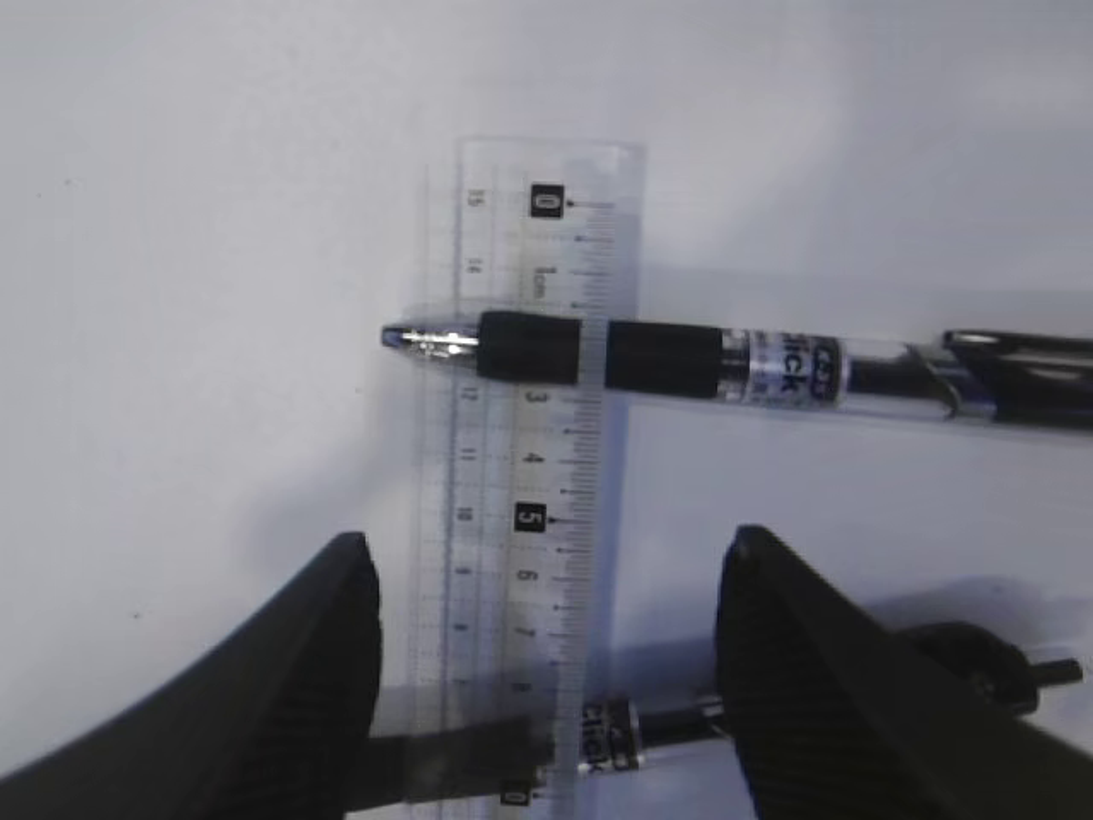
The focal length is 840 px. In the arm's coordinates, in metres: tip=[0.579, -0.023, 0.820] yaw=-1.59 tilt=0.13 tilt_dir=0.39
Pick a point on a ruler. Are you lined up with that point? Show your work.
Ruler: at (537, 221)
Spot straight below the gripper: (544, 500)
Error right in the image ≈ -0.002 m
Error up in the image ≈ 0.044 m
Image right, in the arm's axes = (cos(yaw), sin(yaw)) = (cos(-1.59), sin(-1.59)) = (-0.019, -1.000)
Image up, in the arm's axes = (-sin(yaw), cos(yaw)) = (1.000, -0.019)
Move = error right × image right + error up × image up = -0.002 × (-0.019, -1.000) + 0.044 × (1.000, -0.019) = (0.044, 0.001) m
Target = tip + move = (0.579, -0.023) + (0.044, 0.001) = (0.623, -0.022) m
Distance to move = √(0.044² + 0.001²) = 0.044 m
Lined up (within 0.02 m)? 0.044 ≥ 0.02, so no
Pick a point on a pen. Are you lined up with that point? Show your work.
Pen: at (984, 376)
Spot straight below the gripper: (544, 500)
Error right in the image ≈ 0.069 m
Error up in the image ≈ 0.021 m
Image right, in the arm's axes = (cos(yaw), sin(yaw)) = (cos(-1.59), sin(-1.59)) = (-0.019, -1.000)
Image up, in the arm's axes = (-sin(yaw), cos(yaw)) = (1.000, -0.019)
Move = error right × image right + error up × image up = 0.069 × (-0.019, -1.000) + 0.021 × (1.000, -0.019) = (0.020, -0.069) m
Target = tip + move = (0.579, -0.023) + (0.020, -0.069) = (0.599, -0.092) m
Distance to move = √(0.020² + (-0.069)²) = 0.072 m
Lined up (within 0.02 m)? 0.072 ≥ 0.02, so no
